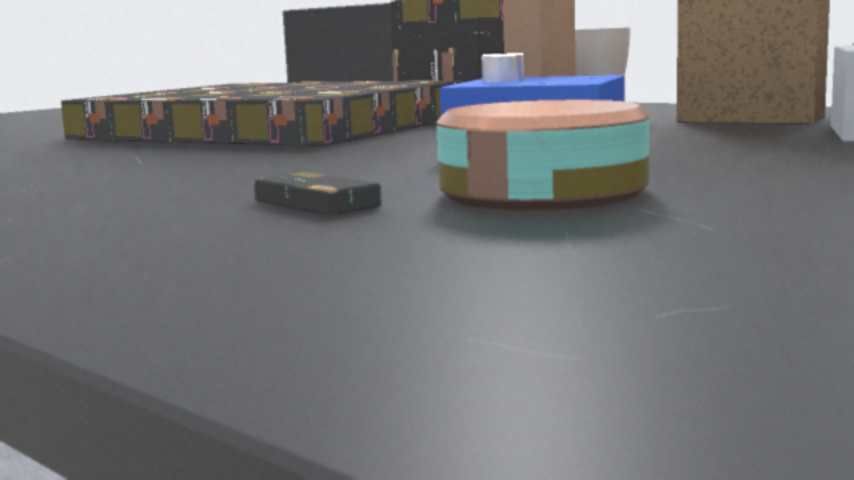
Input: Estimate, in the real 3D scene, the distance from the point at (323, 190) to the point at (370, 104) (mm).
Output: 286
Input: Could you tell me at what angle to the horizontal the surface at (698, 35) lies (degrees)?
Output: 90
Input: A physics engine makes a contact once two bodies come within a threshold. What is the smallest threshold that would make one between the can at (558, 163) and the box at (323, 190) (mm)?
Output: 25
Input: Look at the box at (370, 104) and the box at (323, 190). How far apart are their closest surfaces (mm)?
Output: 185
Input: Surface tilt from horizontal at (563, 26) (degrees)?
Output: 90
